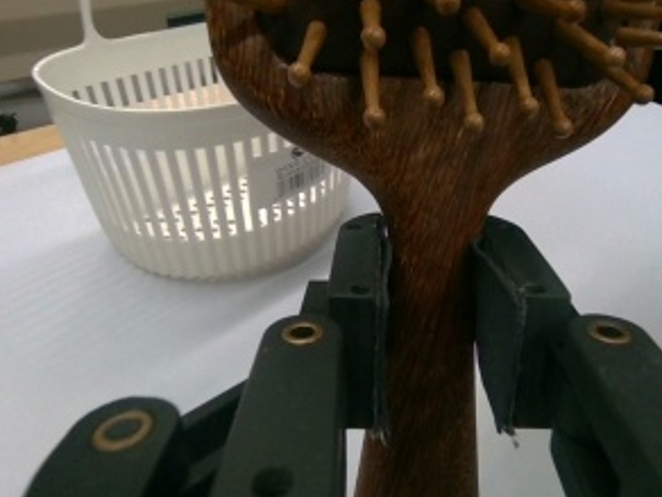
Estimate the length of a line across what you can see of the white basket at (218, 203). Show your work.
Real span ≈ 15.2 cm
Edge pixels: (75, 48), (282, 265)
Apparent span = √((282 − 75)² + (265 − 48)²) = 300 px
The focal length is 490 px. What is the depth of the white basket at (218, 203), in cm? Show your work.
Distance from the camera = focal length × real span ÷ apparent span = 490 × 15.2 ÷ 300 = 24.8 cm
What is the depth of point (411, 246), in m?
0.087
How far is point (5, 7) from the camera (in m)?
1.105
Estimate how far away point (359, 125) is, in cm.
8.2
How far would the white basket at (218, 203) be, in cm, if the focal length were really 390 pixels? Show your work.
Distance from the camera = focal length × real span ÷ apparent span = 390 × 15.2 ÷ 300 = 19.8 cm
